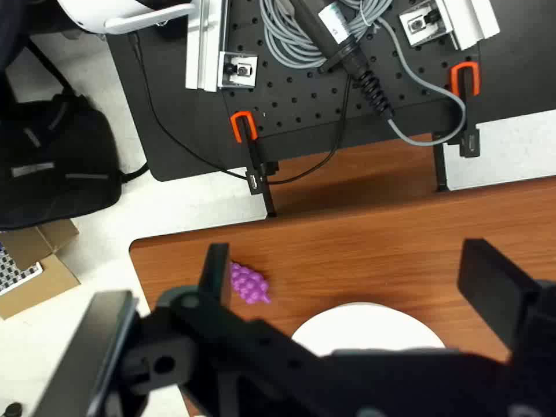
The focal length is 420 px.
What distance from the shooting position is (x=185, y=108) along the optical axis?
57.1cm

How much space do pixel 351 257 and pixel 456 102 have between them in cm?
23.1

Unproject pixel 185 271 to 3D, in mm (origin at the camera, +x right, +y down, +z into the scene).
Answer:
(-136, 93, 622)

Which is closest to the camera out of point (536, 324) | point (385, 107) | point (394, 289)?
point (536, 324)

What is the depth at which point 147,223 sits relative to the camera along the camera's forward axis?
1542 mm

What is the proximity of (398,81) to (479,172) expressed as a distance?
0.881 m

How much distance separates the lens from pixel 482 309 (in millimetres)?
149

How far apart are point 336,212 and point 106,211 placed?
1216 mm

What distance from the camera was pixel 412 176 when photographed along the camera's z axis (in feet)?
3.703

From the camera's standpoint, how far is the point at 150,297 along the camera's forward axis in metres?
0.651

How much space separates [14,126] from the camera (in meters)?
1.129

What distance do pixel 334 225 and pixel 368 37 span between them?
23.0cm

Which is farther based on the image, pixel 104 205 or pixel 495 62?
pixel 104 205

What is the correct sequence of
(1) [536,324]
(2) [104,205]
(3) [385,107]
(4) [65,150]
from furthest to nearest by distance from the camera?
(2) [104,205], (4) [65,150], (3) [385,107], (1) [536,324]

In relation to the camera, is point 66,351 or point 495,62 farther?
point 495,62

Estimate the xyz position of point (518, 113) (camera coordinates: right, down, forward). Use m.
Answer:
(0.281, -0.112, 0.501)

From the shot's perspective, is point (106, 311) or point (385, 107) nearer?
point (106, 311)

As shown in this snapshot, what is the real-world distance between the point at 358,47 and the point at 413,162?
2.488 ft

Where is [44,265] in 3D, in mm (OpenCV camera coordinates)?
(-811, 198, 1466)

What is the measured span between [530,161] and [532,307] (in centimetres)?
129.4

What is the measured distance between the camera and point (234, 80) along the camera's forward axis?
52.5cm

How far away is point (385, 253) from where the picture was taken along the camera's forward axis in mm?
556

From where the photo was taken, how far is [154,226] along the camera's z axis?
5.060 ft
